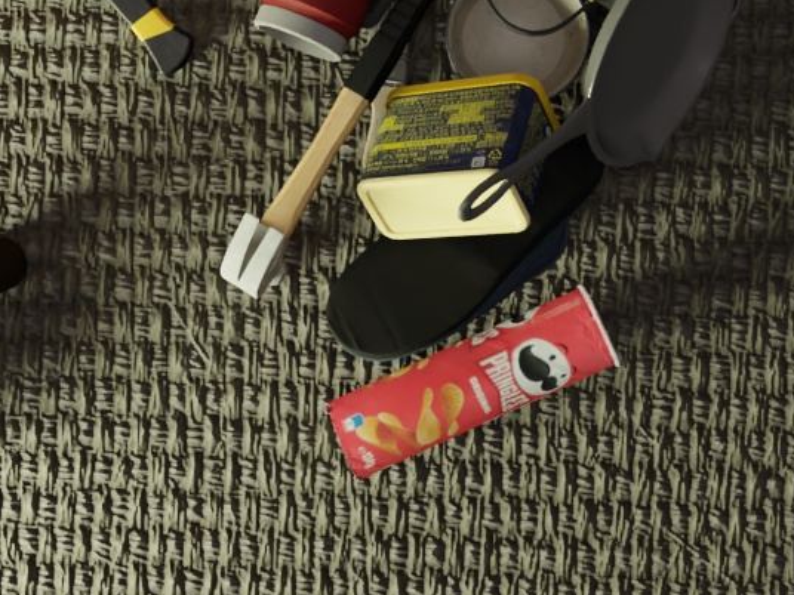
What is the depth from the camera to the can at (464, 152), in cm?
106.0
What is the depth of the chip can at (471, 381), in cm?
110.3
